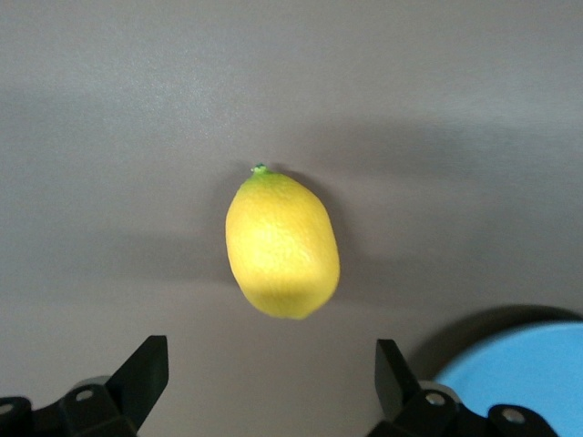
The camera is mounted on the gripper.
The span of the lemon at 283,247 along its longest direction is 94 millimeters.
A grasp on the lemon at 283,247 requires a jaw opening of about 60 millimeters.
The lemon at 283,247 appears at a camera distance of 182 millimeters.
